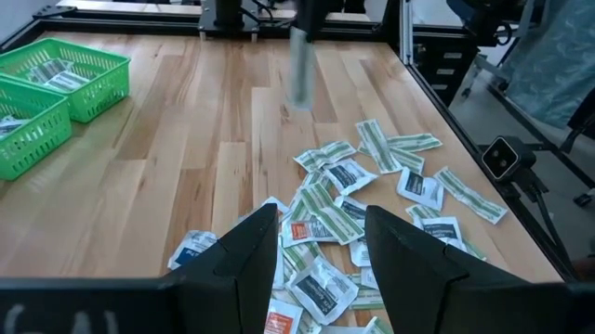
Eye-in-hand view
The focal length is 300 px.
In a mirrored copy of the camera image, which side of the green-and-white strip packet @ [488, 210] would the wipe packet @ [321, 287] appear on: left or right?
right
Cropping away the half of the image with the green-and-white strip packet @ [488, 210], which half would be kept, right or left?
left
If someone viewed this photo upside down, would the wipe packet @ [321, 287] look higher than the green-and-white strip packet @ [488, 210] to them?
yes
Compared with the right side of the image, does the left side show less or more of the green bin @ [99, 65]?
more
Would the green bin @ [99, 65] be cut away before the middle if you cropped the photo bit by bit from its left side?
yes
